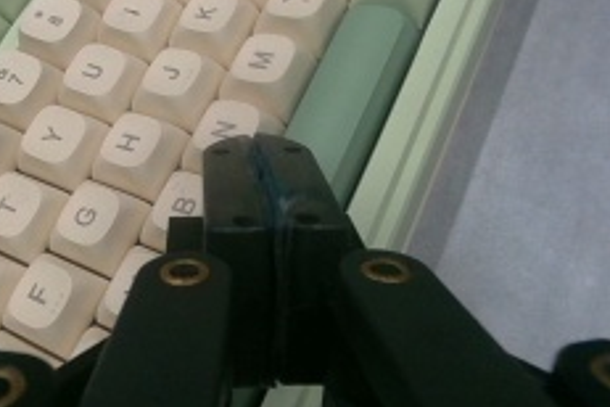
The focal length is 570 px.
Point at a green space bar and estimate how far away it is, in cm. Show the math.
Pixel: (347, 99)
Edge pixels: (313, 80), (385, 114)
Size in the image = sqrt((385 - 313)^2 + (114 - 80)^2) = 80 px
Actual size ≈ 1.7 cm
Depth = focal length * actual size / size in the image = 570 * 1.7 / 80 = 12.1 cm
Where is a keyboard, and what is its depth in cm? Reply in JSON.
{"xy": [141, 30], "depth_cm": 13.8}
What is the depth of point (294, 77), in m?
0.125
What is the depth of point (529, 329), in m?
0.117
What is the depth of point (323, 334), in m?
0.085
